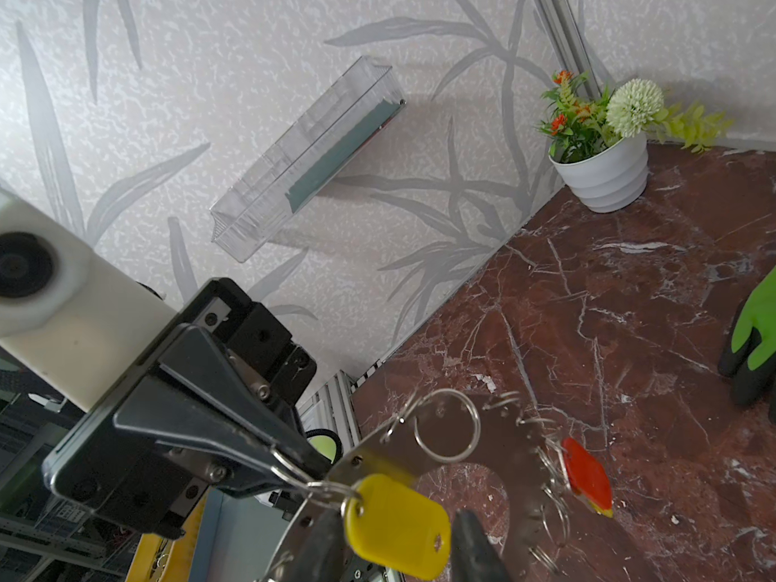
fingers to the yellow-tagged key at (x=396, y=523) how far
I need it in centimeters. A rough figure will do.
Distance is 3 cm.

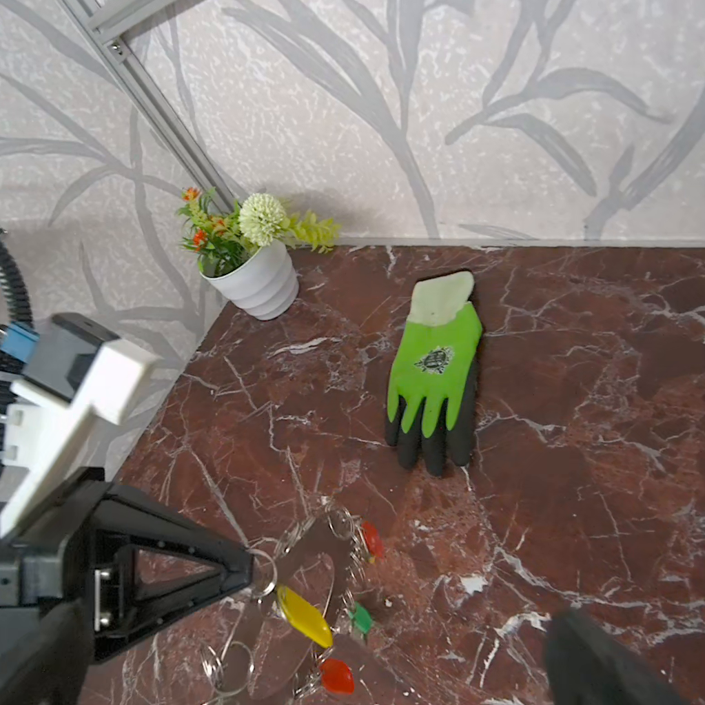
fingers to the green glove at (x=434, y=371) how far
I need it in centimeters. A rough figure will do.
Distance is 44 cm.

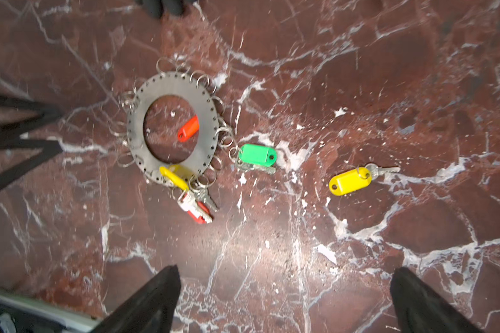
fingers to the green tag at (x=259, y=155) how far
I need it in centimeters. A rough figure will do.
Distance is 18 cm.

